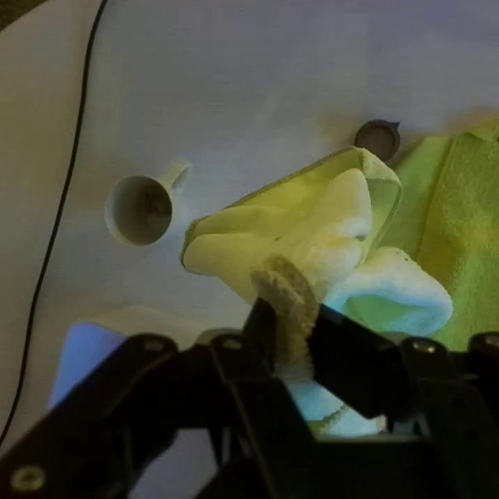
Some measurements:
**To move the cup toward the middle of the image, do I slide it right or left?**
right

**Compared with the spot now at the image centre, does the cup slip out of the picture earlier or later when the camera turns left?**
later

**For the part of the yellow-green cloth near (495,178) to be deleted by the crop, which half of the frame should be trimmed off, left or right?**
right

